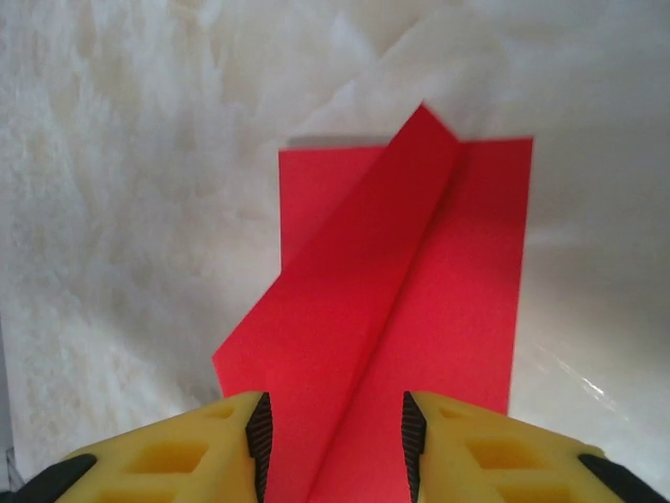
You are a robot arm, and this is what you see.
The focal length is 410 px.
Camera-to-spot at <192, 83> range in m? 0.212 metres.
Work out which of the spot at <612, 350> and the spot at <105, 278> is closer to the camera. The spot at <612, 350>.
Where along the depth axis is the spot at <345, 255>, counting from the camera in m? 0.155 metres.
Tell me whether the spot at <268, 46> is closer to the camera than the spot at <455, 126>. No.
Give the depth of the spot at <84, 331> relative to the camera. I need it in m. 0.352 metres.
